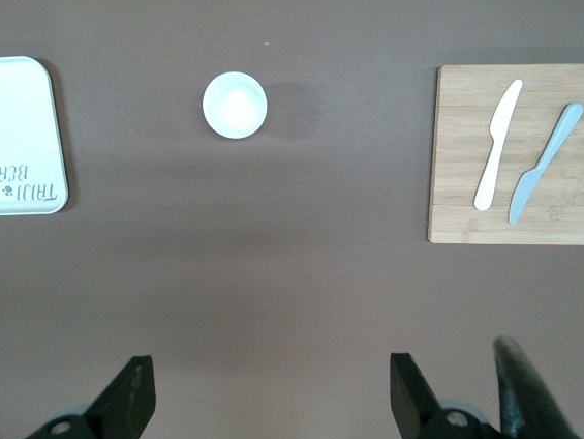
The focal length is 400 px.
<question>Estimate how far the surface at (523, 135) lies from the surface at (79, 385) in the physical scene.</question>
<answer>about 30.6 in</answer>
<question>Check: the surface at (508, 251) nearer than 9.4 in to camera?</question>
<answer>no</answer>
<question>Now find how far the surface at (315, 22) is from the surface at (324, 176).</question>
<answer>about 8.0 in</answer>
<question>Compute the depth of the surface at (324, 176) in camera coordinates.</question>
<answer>about 22.2 in</answer>
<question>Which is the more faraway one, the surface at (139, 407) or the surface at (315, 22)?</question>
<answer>the surface at (315, 22)</answer>
